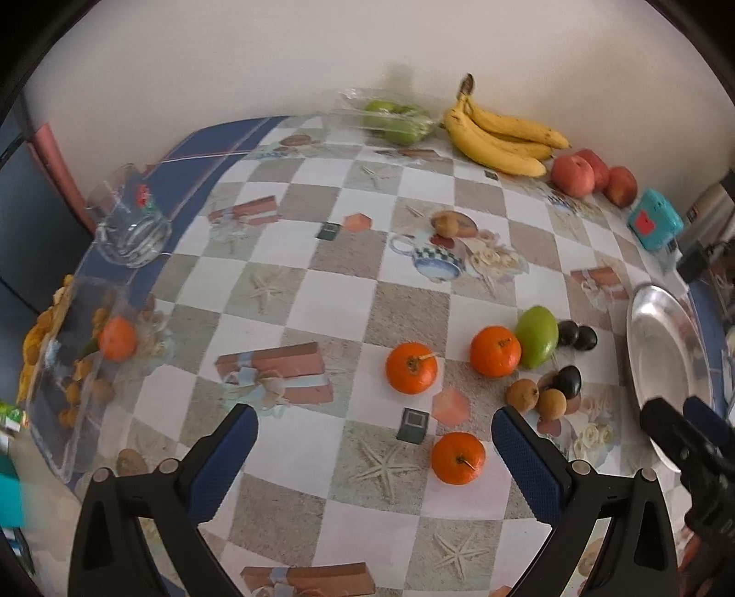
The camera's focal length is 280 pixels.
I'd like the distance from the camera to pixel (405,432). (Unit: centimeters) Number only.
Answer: 19.0
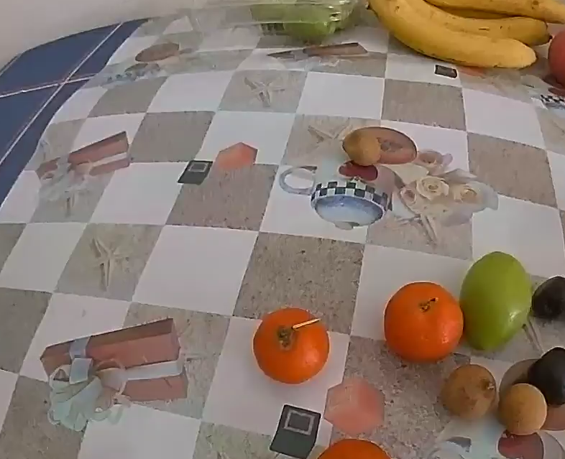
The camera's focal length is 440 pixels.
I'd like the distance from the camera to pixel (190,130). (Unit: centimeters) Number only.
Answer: 35.5
